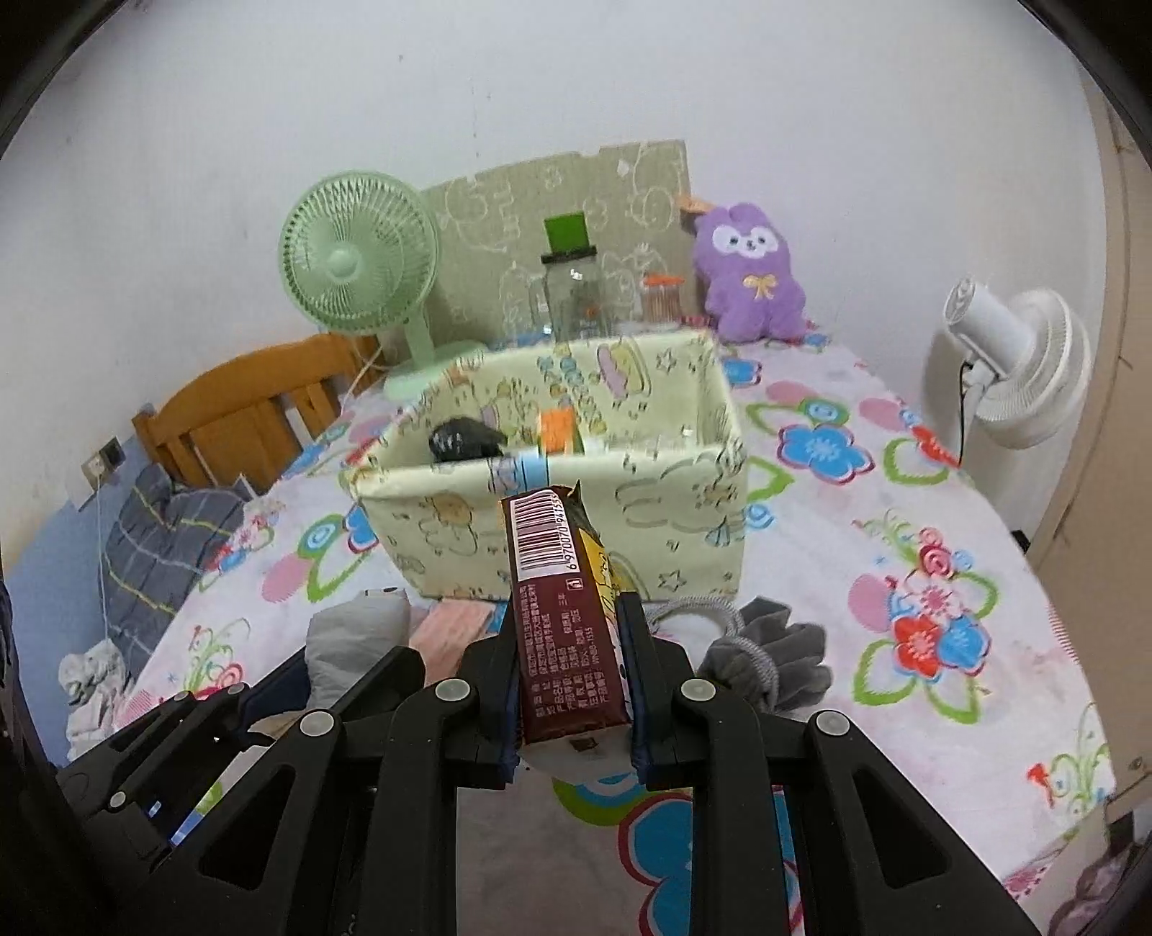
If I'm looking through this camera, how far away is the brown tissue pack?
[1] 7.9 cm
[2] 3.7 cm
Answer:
1
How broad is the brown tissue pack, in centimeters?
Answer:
2.1 cm.
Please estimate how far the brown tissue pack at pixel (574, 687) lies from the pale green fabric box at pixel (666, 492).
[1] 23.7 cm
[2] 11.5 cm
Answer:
2
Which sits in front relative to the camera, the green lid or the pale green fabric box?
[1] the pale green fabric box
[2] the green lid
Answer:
1
